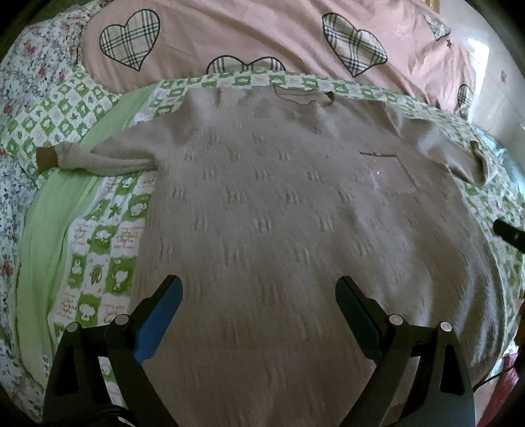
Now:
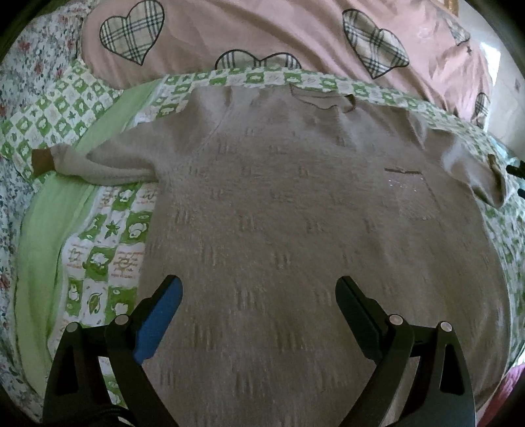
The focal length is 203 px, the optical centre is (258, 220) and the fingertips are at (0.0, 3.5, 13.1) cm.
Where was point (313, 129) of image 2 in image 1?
[293, 122]
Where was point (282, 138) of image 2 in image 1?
[265, 129]
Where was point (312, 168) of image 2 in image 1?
[291, 153]
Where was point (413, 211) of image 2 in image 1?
[388, 187]
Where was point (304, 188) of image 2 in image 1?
[284, 168]
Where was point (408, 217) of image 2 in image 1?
[383, 191]
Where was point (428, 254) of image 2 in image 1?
[405, 223]
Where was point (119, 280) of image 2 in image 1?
[120, 251]
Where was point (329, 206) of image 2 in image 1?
[306, 182]
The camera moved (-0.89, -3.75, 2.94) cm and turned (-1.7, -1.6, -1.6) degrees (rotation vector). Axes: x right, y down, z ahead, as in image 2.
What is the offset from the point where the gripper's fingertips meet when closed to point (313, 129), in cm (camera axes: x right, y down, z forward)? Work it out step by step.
Match in image 1: (293, 122)
Lens distortion: too large to triangulate
Depth ≈ 27.0 cm
Right of the camera ≈ 8.2 cm
Down from the camera ≈ -13.4 cm
Offset = (right, down, depth) - fingertips = (8.2, -13.4, 27.0) - (0.0, 3.5, 13.1) = (8.2, -16.9, 13.9) cm
Would the fingertips close on that exact spot? no
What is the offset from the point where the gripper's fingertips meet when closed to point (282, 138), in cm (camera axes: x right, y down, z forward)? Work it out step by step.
Match in image 1: (265, 129)
Lens distortion: too large to triangulate
Depth ≈ 26.1 cm
Right of the camera ≈ 3.3 cm
Down from the camera ≈ -11.3 cm
Offset = (right, down, depth) - fingertips = (3.3, -11.3, 26.1) - (0.0, 3.5, 13.1) = (3.3, -14.8, 13.0) cm
Would the fingertips close on that exact spot? no
